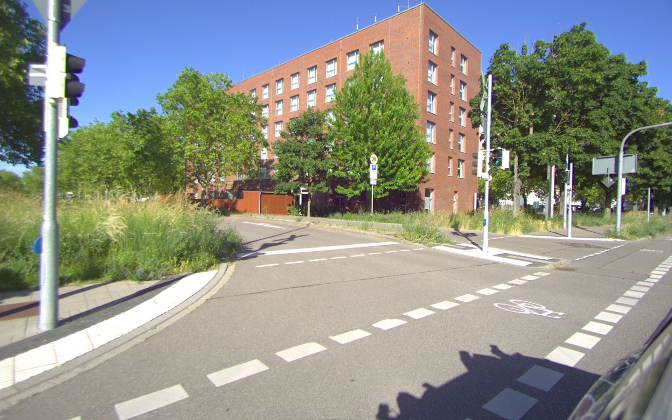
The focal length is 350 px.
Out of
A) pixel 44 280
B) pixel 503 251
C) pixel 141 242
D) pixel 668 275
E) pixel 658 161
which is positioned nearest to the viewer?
pixel 44 280

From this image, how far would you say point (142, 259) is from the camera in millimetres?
6296

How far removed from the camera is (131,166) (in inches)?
1850

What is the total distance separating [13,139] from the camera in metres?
18.0

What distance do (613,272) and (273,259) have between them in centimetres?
796

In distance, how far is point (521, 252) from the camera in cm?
1089

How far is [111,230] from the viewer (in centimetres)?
681

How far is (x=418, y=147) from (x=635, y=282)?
21060 mm

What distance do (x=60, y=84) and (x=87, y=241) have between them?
401cm

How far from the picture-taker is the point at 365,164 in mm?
24812

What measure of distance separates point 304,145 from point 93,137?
32.6m

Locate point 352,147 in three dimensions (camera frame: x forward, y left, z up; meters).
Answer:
(27.26, -1.66, 4.41)

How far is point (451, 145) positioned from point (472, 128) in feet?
20.3

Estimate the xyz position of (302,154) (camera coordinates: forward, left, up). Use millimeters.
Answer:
(31235, 2581, 4461)

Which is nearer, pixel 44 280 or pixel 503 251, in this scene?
pixel 44 280

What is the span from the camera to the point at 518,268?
27.2 ft

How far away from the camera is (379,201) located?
32869 mm

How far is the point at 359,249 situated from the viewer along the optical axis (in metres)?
10.2

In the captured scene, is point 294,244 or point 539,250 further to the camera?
point 539,250

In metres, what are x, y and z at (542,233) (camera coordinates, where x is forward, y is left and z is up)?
(16.56, -10.05, -1.27)

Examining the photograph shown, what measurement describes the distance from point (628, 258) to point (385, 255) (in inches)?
287

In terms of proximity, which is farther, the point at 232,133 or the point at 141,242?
the point at 232,133

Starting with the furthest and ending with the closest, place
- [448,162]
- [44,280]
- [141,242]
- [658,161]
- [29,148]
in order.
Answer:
1. [448,162]
2. [658,161]
3. [29,148]
4. [141,242]
5. [44,280]
